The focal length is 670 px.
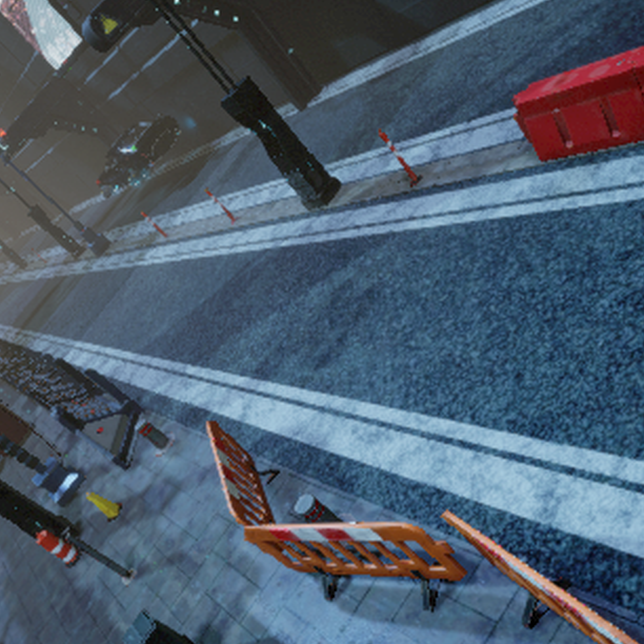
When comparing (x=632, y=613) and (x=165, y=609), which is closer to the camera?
(x=632, y=613)

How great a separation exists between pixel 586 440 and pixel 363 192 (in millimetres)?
7246

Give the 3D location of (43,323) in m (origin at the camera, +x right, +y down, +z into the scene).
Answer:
(-10.12, 0.10, 23.48)

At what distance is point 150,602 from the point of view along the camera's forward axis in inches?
301

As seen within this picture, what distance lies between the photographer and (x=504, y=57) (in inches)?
471

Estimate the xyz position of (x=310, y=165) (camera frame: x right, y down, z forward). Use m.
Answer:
(-0.30, -2.61, 12.36)

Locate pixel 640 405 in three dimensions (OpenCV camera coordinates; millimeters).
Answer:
(2412, 695, 5507)

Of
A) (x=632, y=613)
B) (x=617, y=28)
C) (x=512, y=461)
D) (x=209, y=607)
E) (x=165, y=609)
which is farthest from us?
(x=617, y=28)

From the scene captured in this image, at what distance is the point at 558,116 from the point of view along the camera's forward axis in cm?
838

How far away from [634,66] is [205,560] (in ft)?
22.3

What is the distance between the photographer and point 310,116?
57.2 ft

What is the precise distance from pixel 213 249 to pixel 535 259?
927cm

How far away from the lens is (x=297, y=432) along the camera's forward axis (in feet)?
27.0

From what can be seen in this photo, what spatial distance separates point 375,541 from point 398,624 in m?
0.84

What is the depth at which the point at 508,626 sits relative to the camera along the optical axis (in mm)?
4773

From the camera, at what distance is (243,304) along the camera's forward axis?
1220 cm

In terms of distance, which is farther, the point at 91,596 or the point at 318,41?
the point at 318,41

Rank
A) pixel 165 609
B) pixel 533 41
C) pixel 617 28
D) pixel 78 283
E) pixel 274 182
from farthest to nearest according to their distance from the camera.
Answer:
pixel 78 283, pixel 274 182, pixel 533 41, pixel 617 28, pixel 165 609

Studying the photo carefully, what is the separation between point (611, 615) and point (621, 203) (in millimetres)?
4405

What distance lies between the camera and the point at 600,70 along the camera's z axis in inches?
309

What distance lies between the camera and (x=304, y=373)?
912 centimetres

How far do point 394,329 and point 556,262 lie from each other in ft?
6.40

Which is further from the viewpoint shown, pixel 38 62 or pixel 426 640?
pixel 38 62
